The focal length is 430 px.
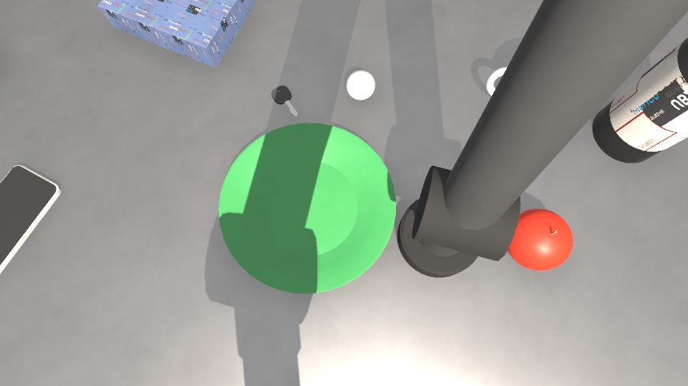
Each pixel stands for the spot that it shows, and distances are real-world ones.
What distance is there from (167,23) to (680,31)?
2.423ft

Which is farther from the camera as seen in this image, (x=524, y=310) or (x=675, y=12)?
(x=524, y=310)

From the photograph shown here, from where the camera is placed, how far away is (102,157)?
568 mm

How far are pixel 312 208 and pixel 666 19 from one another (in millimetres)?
415

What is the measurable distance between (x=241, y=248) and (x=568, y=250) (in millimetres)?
376

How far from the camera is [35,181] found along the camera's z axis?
0.549 m

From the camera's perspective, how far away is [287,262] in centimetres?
51.9

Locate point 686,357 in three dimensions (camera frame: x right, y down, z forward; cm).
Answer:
(39.7, 19.0, 49.7)

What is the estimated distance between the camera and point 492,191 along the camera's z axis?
1.049 ft

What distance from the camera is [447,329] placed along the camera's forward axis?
0.505 m

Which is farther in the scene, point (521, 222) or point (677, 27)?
point (677, 27)

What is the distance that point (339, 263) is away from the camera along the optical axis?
515 mm

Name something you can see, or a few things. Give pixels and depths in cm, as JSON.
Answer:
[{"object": "ball", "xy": [360, 85], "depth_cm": 56.1}, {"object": "key", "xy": [283, 97], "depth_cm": 59.2}, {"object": "plate", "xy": [307, 208], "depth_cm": 54.4}]

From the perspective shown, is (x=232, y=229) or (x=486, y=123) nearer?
(x=486, y=123)

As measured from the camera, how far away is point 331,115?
588mm

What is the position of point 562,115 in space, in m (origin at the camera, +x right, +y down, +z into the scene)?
(0.122, -0.043, 0.238)

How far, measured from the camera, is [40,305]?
51.1cm

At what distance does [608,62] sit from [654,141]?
38.9cm
